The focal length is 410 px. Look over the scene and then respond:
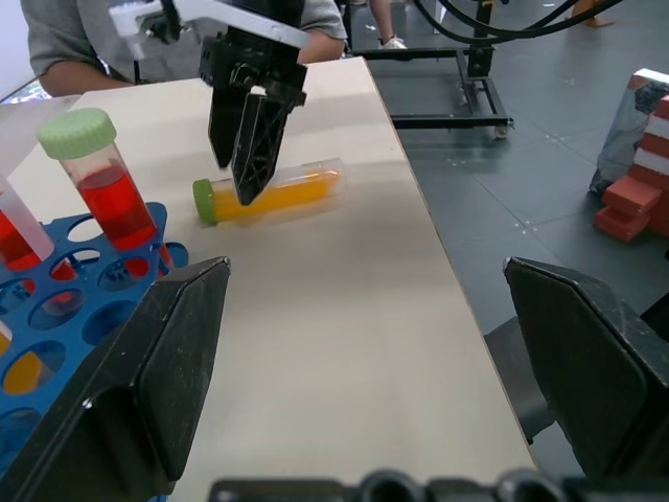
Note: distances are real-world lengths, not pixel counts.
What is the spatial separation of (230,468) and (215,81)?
0.22 m

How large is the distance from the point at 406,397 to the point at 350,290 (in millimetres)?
81

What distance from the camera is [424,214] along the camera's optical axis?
0.32 m

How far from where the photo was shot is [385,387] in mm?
215

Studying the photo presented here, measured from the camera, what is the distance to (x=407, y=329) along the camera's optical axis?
242mm

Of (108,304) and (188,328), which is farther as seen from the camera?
(108,304)

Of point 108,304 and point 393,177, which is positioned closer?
point 108,304

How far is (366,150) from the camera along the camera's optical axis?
39.9cm

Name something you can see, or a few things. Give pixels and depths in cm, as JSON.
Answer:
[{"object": "yellow tube", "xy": [287, 192], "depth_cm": 32.9}]

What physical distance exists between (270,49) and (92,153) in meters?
0.12

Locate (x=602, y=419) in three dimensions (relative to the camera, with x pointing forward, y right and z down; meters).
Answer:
(0.067, 0.044, 0.028)

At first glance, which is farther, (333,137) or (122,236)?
(333,137)

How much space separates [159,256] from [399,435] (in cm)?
16.6

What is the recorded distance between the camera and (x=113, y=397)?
0.06m

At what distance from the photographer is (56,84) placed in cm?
83.7

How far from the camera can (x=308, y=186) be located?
331 mm

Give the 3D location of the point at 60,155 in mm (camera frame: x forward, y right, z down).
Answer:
(209, -141, -50)

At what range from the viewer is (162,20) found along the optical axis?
0.21m
